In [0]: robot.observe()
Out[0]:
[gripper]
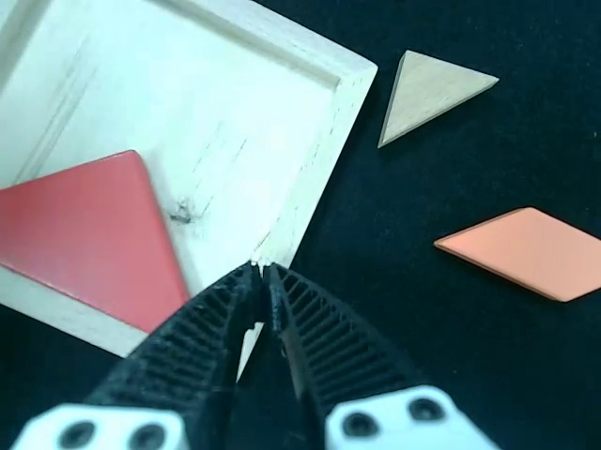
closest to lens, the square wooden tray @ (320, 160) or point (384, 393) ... point (384, 393)
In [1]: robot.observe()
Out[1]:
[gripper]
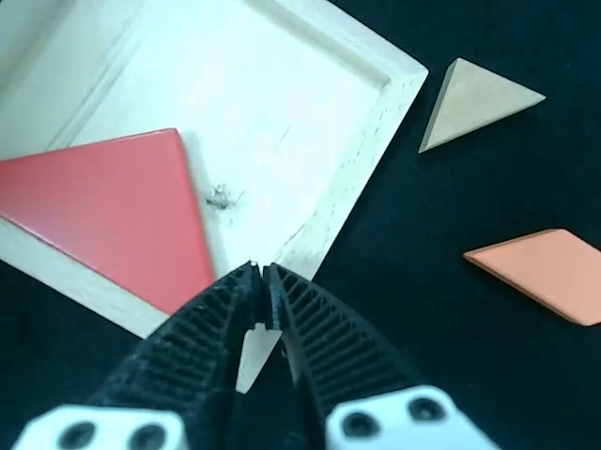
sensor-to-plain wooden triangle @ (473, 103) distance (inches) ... 5.9
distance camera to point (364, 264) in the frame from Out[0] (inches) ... 6.0
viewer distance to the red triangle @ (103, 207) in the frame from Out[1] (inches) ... 5.5
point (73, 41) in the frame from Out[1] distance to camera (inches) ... 5.6
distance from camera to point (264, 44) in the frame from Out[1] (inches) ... 5.8
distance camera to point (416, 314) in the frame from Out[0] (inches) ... 6.0
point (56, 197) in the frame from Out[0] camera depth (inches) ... 5.7
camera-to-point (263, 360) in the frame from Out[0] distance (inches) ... 5.8
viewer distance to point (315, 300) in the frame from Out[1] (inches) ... 4.4
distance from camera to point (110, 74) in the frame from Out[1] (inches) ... 5.7
